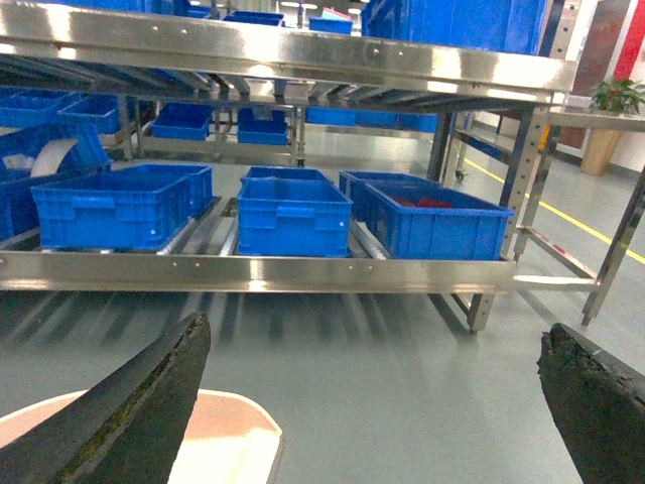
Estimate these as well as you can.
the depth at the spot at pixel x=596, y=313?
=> 63.8in.
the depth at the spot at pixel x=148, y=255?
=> 41.9in.
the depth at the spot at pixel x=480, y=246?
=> 48.2in.
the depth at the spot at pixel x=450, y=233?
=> 47.2in.
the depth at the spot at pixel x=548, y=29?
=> 42.1in.
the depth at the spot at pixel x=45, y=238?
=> 44.3in.
